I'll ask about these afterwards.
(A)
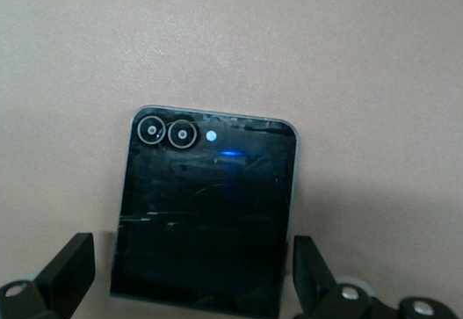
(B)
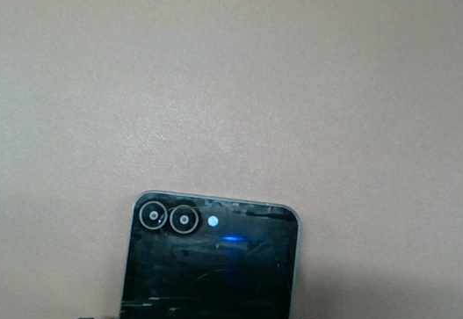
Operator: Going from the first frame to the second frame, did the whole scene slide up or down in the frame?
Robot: Down
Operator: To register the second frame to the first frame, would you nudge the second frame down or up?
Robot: Up
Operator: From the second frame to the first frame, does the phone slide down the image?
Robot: No
